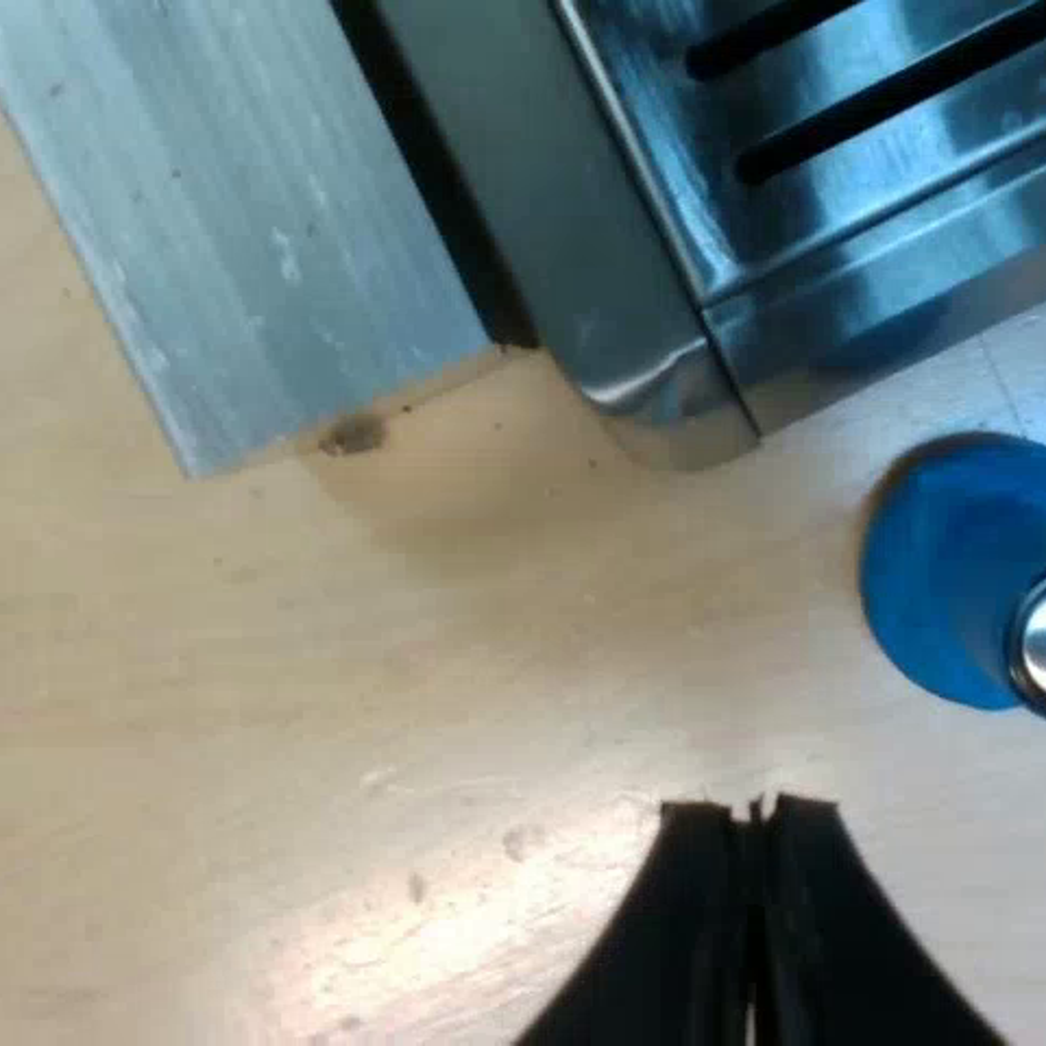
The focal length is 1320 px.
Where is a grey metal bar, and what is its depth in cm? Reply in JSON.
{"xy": [238, 219], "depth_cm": 18.2}
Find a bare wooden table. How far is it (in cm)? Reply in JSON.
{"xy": [325, 720], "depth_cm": 25.0}
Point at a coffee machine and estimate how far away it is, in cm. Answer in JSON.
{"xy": [587, 240], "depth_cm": 17.8}
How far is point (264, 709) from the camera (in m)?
0.249
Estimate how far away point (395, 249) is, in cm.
18.1
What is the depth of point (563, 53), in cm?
17.3
